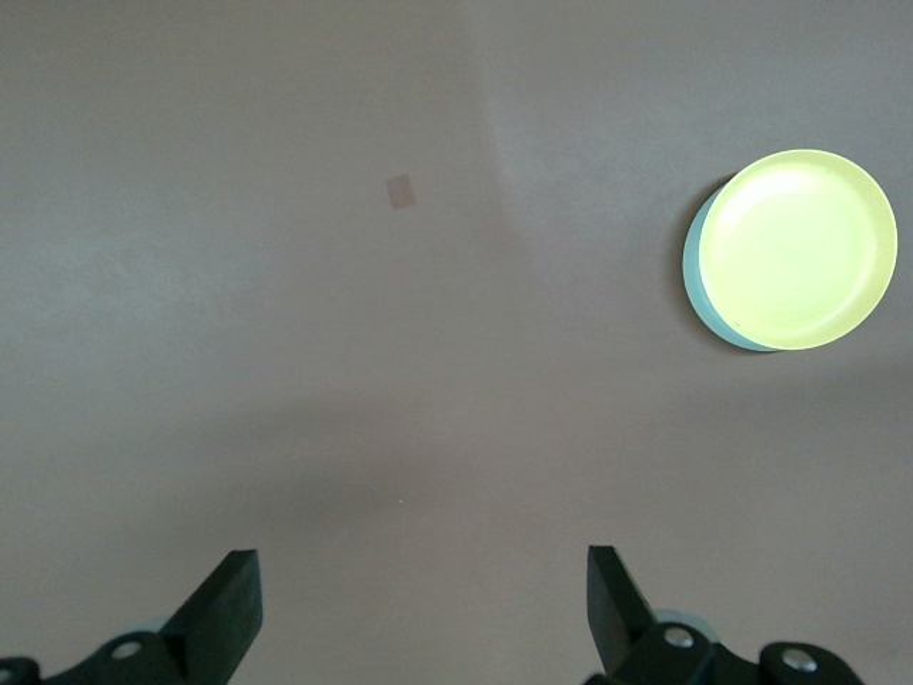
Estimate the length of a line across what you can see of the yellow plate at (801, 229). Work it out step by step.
Real size ≈ 18.3 cm
Edge pixels: (798, 150), (798, 348)
Size in pixels = 348 - 150 = 198 px
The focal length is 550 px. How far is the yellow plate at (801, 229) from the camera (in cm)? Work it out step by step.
Distance = focal length × real size / size in pixels = 550 × 18.3 / 198 = 50.8 cm
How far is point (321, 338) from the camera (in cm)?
56.3
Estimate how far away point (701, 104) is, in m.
0.528
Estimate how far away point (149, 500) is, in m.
0.588
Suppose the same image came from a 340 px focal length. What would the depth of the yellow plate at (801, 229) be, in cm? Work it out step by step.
Distance = focal length × real size / size in pixels = 340 × 18.3 / 198 = 31.4 cm
